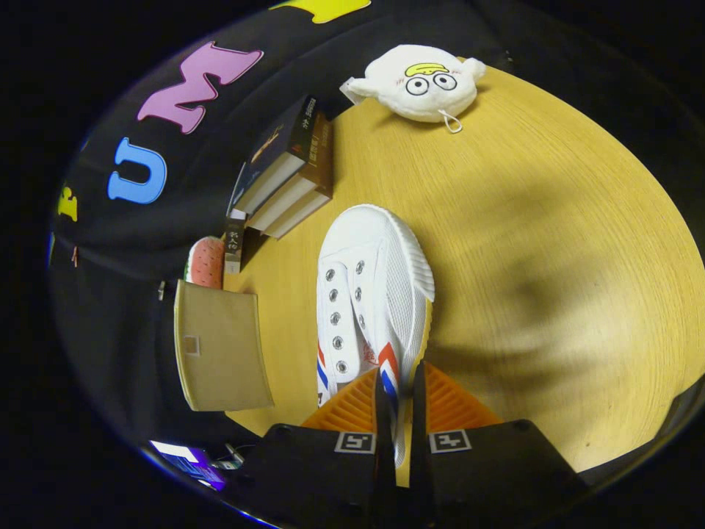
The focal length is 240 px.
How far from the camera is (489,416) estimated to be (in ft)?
0.216

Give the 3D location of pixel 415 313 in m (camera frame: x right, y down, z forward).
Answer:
(0.033, 0.030, 0.122)

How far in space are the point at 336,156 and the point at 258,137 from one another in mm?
248

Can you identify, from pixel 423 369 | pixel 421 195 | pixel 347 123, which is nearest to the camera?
pixel 423 369

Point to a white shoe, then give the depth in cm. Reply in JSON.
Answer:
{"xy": [374, 286], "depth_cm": 13.3}

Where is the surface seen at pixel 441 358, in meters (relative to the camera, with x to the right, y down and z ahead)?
(0.070, 0.089, 0.174)

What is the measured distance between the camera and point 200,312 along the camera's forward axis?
1.258 feet

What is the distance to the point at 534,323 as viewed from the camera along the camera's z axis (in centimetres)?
12.7

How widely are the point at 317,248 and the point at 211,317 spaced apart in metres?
0.271

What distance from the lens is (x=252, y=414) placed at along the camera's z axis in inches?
17.59

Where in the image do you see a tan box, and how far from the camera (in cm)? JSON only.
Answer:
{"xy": [220, 351], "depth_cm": 38.0}

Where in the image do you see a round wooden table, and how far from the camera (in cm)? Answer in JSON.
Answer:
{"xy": [558, 242], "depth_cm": 12.6}

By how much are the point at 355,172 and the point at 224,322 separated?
389 millimetres

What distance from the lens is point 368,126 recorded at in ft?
1.195

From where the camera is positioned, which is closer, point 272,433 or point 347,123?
point 272,433

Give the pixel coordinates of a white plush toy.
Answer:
[422,82]

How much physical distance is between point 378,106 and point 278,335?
0.505 meters

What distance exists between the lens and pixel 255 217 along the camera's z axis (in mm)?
377

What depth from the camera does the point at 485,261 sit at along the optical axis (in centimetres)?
16.8

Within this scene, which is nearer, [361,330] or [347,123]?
[361,330]

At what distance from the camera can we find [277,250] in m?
0.445
